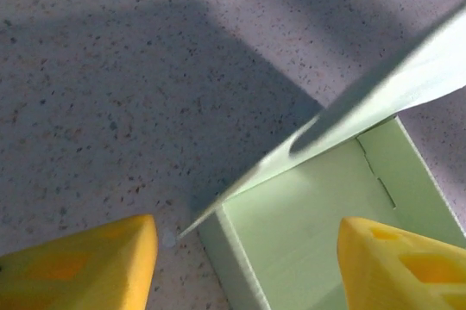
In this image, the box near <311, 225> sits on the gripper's right.
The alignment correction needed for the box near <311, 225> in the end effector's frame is 4cm to the right and 9cm down.
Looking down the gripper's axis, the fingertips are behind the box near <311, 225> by 10cm.
